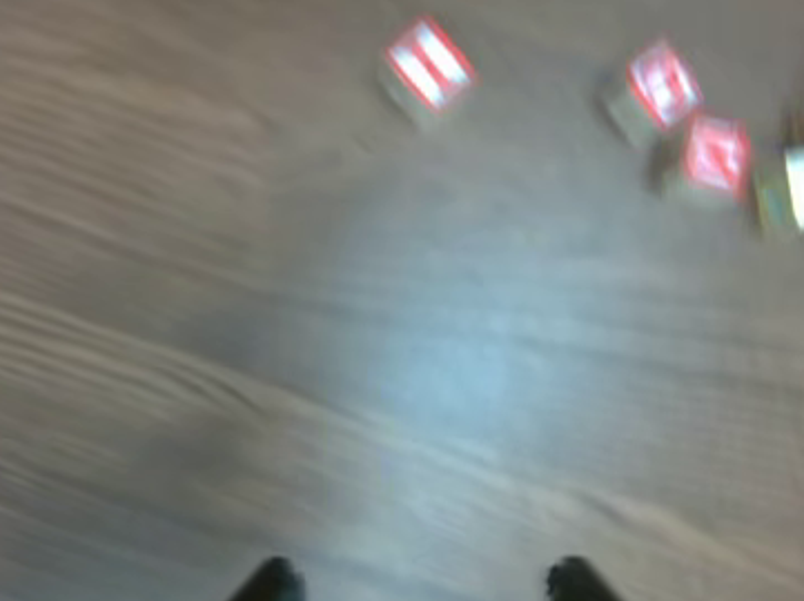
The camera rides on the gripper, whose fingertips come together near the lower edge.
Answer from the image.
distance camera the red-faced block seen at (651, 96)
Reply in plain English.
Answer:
The camera is 34.8 centimetres from the red-faced block seen at (651, 96).
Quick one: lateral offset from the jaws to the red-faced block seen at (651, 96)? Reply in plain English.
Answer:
11.4 centimetres to the right.
